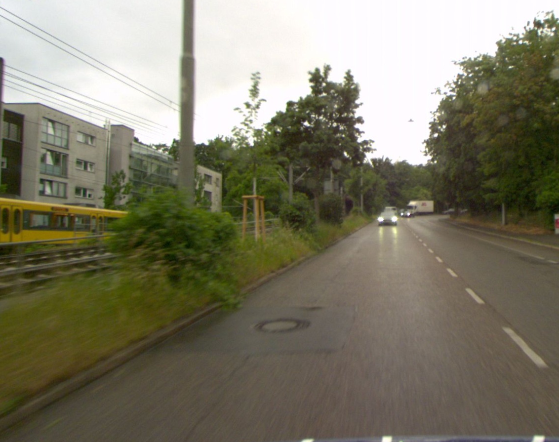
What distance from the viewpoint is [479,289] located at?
863 cm

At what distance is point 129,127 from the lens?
56005 mm

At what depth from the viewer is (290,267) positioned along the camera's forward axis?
42.8 ft

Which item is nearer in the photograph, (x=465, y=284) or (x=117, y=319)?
(x=117, y=319)

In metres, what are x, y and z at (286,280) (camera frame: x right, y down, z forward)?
(0.29, 1.49, 11.53)

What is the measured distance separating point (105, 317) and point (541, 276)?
9.19 metres

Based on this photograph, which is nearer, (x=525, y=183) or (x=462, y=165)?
(x=525, y=183)

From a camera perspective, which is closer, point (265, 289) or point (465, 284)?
point (465, 284)

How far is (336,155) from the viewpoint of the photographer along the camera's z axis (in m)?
21.4

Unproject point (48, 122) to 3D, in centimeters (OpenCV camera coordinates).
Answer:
(-1945, -877, 4573)

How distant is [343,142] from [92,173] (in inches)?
1414

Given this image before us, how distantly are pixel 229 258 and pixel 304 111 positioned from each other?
13624 mm

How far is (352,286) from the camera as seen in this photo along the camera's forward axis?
10026 millimetres

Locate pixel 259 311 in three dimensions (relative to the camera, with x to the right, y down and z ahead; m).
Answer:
(-0.26, 1.54, 8.04)

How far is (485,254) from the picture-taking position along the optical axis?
14920 millimetres

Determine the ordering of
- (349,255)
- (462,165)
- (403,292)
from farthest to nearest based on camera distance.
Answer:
1. (462,165)
2. (349,255)
3. (403,292)

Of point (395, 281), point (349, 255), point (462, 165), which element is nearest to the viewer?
point (395, 281)

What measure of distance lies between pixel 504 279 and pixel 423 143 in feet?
134

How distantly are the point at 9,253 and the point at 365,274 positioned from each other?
7.21 metres

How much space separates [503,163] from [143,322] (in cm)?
3025

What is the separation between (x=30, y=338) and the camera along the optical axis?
5.03 m

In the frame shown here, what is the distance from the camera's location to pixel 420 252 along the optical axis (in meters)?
16.3

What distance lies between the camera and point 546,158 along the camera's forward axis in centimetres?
2416
